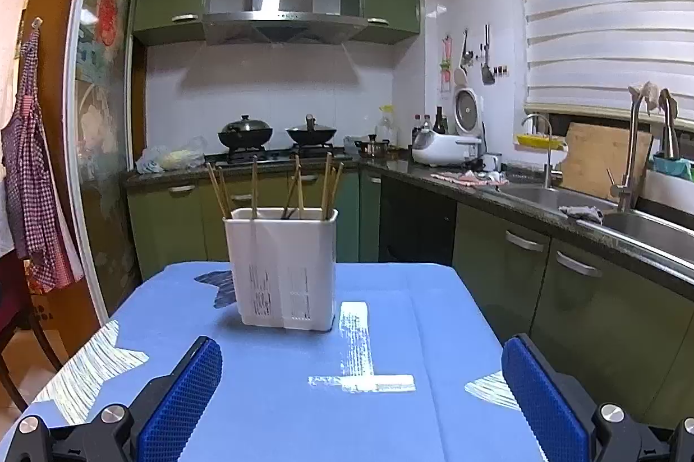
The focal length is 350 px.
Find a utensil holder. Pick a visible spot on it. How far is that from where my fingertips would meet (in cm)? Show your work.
Where the fingertips would meet: pixel (360, 341), depth ≈ 12.9 cm
Utensil holder: pixel (281, 268), depth ≈ 43.3 cm
Forward = object depth - fingertip depth = 43.3 - 12.9 = 30.4 cm
Right of the fingertips ≈ -9.8 cm
Down from the fingertips ≈ -0.8 cm
Distance = √(forward² + right² + down²) = √(30.4² + (-9.8)² + (-0.8)²) = 32.0 cm
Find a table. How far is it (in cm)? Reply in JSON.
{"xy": [338, 437], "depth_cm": 29.1}
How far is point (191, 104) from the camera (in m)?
1.91
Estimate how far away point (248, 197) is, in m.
1.72
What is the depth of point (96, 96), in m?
1.07
